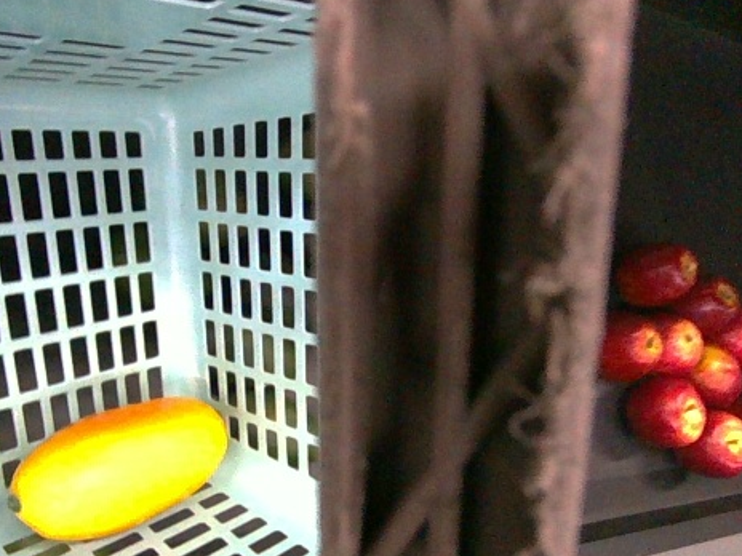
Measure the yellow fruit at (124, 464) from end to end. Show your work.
Real size ≈ 10.1 cm
Edges: (19, 517), (220, 417)
Size in pixels = √((220 - 19)² + (517 - 417)²) = 225 px
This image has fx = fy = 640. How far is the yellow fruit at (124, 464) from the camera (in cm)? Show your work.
Distance from the camera = focal length · real size / size in pixels = 640 · 10.1 / 225 = 28.7 cm
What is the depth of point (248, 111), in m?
0.287
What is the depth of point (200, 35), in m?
0.220
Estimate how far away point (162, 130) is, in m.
0.319
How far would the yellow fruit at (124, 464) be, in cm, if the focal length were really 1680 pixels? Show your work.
Distance from the camera = focal length · real size / size in pixels = 1680 · 10.1 / 225 = 75.4 cm
